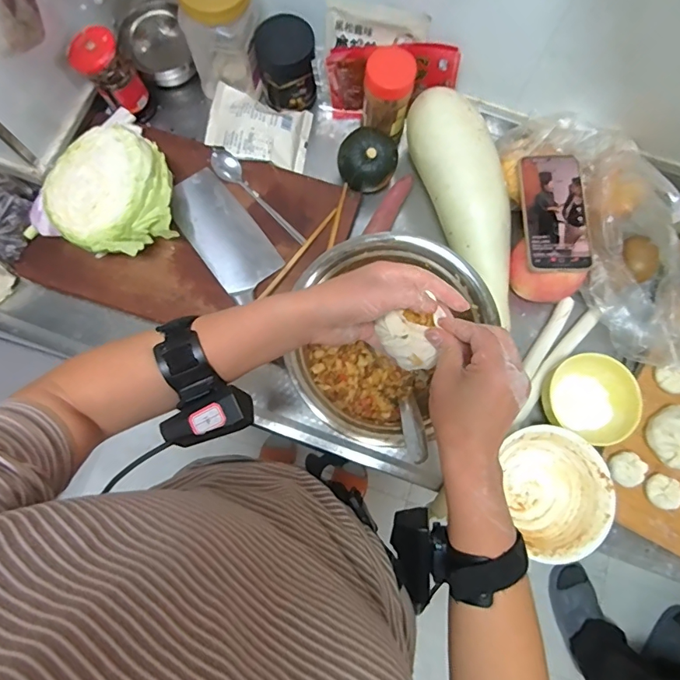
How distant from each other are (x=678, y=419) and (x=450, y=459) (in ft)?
1.337

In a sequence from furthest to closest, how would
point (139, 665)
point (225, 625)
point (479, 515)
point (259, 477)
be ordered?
point (259, 477)
point (479, 515)
point (225, 625)
point (139, 665)

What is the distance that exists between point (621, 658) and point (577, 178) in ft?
3.910

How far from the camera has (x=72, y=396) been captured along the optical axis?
0.346 metres

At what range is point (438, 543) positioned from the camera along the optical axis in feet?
1.213

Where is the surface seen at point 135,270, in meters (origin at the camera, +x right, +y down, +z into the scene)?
(-0.282, -0.096, 0.635)

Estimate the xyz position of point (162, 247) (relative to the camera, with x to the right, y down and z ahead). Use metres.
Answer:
(-0.247, -0.130, 0.642)

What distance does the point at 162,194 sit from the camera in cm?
58.1

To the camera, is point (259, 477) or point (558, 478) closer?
point (259, 477)

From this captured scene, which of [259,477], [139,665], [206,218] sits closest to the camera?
[139,665]

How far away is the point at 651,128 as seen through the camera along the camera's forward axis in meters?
0.671

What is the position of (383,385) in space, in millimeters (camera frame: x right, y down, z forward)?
(56, 59, 597)

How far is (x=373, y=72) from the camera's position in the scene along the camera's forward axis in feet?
1.966

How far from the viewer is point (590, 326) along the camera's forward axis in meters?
0.643

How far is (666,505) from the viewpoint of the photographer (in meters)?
0.563

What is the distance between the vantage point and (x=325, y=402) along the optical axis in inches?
21.44

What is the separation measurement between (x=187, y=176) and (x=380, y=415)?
43.8 centimetres

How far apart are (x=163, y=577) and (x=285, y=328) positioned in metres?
0.188

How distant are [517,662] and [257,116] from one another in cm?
70.3

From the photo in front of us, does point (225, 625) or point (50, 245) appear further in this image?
point (50, 245)

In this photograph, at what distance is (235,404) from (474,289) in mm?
342

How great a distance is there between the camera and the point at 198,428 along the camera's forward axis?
1.176 ft

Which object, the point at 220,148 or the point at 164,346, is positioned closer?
the point at 164,346
